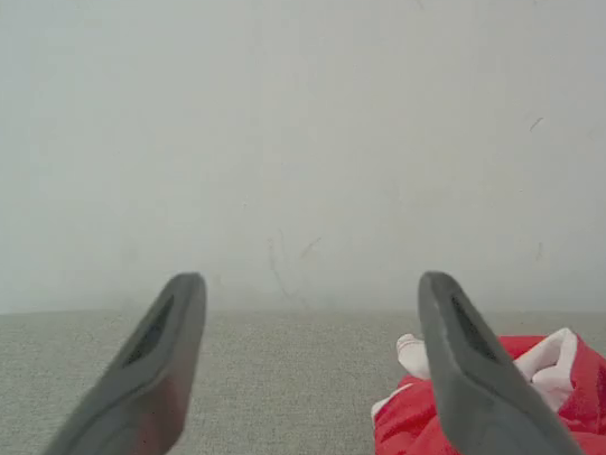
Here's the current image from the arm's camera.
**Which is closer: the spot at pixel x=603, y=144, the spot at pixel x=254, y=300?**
The spot at pixel x=603, y=144 is the nearer one.

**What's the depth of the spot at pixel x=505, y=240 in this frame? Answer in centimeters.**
52.5 cm, roughly.

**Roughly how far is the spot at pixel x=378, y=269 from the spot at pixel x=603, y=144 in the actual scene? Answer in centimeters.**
Approximately 23.6 cm.

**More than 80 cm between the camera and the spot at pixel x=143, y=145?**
No

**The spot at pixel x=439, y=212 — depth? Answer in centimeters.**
About 51.6 cm from the camera.

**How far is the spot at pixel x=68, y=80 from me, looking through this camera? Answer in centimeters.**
Close to 47.9 cm.

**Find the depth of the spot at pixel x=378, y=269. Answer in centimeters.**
Its depth is about 54.4 cm.

